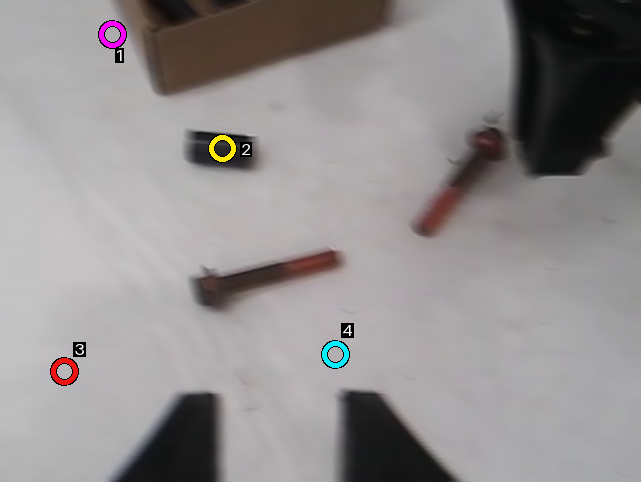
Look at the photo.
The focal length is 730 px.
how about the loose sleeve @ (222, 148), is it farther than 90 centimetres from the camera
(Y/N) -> N
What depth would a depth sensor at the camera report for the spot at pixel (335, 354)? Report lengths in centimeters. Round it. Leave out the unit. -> 35
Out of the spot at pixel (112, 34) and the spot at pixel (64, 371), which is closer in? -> spot at pixel (64, 371)
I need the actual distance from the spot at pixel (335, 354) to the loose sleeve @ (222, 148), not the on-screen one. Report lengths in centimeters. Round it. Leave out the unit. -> 13
